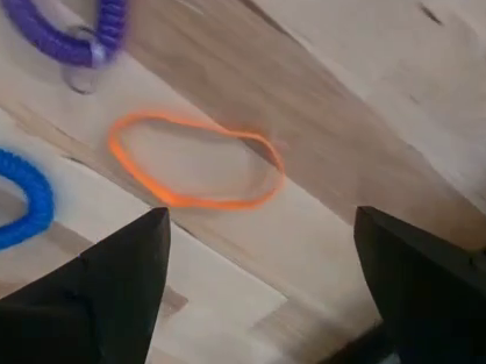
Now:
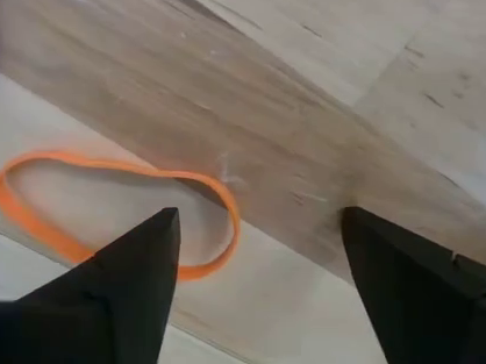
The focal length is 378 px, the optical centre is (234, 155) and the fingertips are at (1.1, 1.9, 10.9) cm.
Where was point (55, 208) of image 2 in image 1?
[148, 155]
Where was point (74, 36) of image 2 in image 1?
[189, 36]
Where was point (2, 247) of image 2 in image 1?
[99, 183]
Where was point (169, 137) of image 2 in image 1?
[239, 109]
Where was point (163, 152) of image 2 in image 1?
[233, 119]
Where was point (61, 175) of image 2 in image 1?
[158, 130]
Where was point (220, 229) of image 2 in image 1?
[261, 176]
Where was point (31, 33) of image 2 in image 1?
[160, 31]
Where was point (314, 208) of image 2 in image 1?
[330, 166]
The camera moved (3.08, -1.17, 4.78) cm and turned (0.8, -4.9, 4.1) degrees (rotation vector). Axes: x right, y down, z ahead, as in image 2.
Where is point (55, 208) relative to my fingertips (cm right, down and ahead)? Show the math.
In image 1: (148, 155)
Lens distortion: small
Without the rotation = (148, 155) rotated by (-0.8, 4.9, -4.1) degrees = (182, 165)
Disparity in x = 182 − 55 = 127 px
Pixels from centre = 182 − 234 = -52 px
Depth = (focal length × move right − pixels from centre × move ahead) / disparity = (378 × 3.08 − (-52) × 4.78) / 127 = (1164.24 − (-248.56)) / 127 = 1412.8 / 127 = 11.1 cm
Right of the camera = (x − centre x) × depth / focal length = (55 − 234) × 11.1 / 378 = -5.3 cm
Down from the camera = (y − centre y) × depth / focal length = (208 − 155) × 11.1 / 378 = 1.6 cm
From the fingertips = (right, down, depth) − fingertips = (-5.3, 1.6, 11.1) − (1.1, 1.9, 10.9) = (-6.4, -0.3, 0.2) cm
Between the fingers? no
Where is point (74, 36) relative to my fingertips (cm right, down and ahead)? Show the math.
In image 1: (189, 36)
Lens distortion: small
Without the rotation = (189, 36) rotated by (-0.8, 4.9, -4.1) degrees = (214, 45)
Disparity in x = 214 − 74 = 140 px
Pixels from centre = 214 − 234 = -20 px
Depth = (focal length × move right − pixels from centre × move ahead) / disparity = (378 × 3.08 − (-20) × 4.78) / 140 = (1164.24 − (-95.6)) / 140 = 1259.84 / 140 = 9.0 cm
Right of the camera = (x − centre x) × depth / focal length = (74 − 234) × 9.0 / 378 = -3.8 cm
Down from the camera = (y − centre y) × depth / focal length = (36 − 155) × 9.0 / 378 = -2.8 cm
From the fingertips = (right, down, depth) − fingertips = (-3.8, -2.8, 9.0) − (1.1, 1.9, 10.9) = (-4.9, -4.7, -1.9) cm
Between the fingers? no
